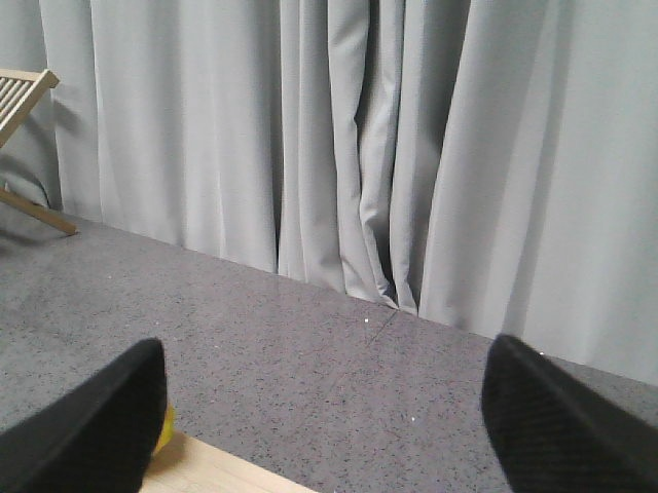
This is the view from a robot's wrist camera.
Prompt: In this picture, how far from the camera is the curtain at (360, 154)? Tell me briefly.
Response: From the viewpoint of this photo, the curtain at (360, 154) is 63.0 centimeters away.

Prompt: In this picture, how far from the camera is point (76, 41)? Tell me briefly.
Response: From the viewpoint of this photo, point (76, 41) is 82.4 centimeters away.

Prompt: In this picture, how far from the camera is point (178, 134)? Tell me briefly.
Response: From the viewpoint of this photo, point (178, 134) is 81.9 centimeters away.

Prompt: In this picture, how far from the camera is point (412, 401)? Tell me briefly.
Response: From the viewpoint of this photo, point (412, 401) is 52.5 centimeters away.

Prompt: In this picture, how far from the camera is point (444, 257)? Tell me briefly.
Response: From the viewpoint of this photo, point (444, 257) is 63.2 centimeters away.

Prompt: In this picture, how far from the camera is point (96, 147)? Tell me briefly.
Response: From the viewpoint of this photo, point (96, 147) is 87.8 centimeters away.

